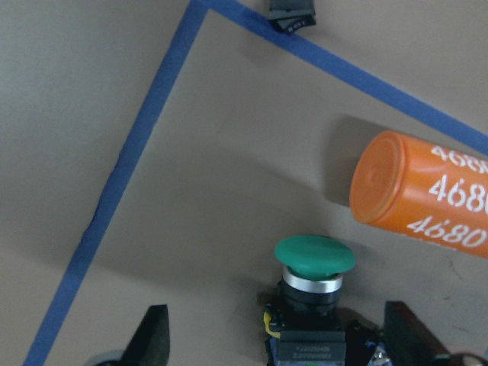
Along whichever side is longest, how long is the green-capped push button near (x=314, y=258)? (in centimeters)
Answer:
3.6cm
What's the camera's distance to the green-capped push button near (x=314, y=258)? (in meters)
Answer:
0.161m
